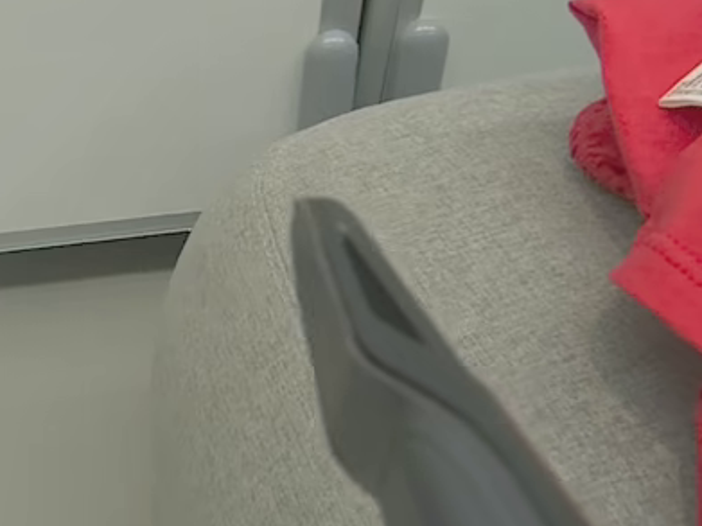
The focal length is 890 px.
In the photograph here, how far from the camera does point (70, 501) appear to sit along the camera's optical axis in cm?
59.1

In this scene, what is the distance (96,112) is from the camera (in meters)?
0.620

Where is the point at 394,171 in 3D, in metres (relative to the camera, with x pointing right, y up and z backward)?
(0.015, 0.034, -0.348)

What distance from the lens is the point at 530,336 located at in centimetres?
28.6

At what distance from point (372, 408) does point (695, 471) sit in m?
0.186

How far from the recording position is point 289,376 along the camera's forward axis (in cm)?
30.4

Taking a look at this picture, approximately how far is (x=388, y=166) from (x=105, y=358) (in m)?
0.407

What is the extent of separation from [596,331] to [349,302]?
0.665ft

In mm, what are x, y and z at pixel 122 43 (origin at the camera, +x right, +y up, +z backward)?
(-153, 151, -590)

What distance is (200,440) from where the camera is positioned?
0.338m

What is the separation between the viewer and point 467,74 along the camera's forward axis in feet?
2.355

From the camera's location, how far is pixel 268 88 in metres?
0.660

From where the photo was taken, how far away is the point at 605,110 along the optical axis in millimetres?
320

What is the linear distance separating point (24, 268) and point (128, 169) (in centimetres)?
15.9

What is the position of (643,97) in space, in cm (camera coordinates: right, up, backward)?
(8.5, 5.1, -29.6)

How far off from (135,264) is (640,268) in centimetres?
57.6

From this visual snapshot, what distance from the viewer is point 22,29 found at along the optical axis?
1.822 ft

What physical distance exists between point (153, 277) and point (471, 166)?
464 mm
